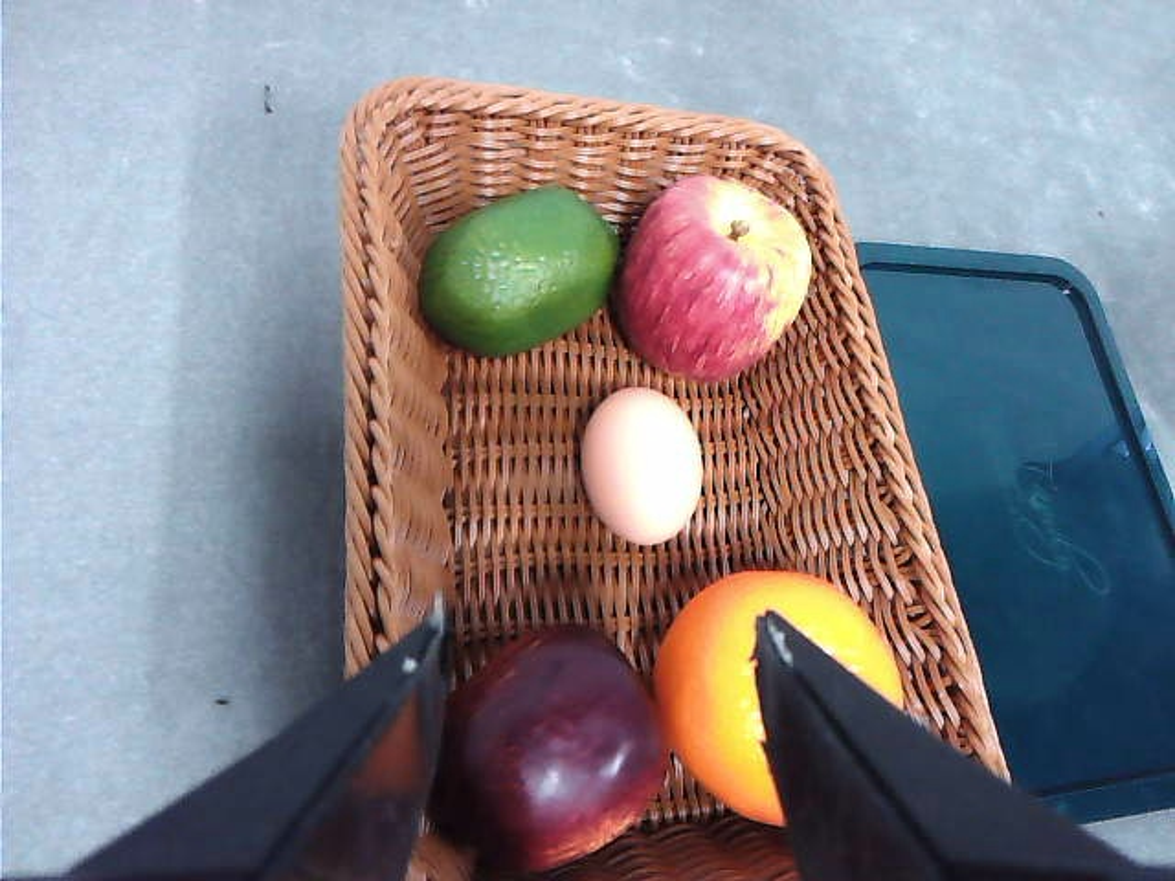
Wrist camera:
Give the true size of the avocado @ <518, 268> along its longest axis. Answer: 7.8 centimeters.
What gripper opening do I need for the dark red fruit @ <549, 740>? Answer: 6.8 centimeters.
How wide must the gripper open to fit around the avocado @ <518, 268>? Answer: 5.2 centimeters.
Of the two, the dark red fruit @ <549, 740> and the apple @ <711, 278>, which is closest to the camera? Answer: The dark red fruit.
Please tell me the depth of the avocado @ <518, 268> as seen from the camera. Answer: 29.0 centimeters.
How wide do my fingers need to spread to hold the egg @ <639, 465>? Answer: 4.3 centimeters.
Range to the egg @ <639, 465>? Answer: 29.0 centimeters.
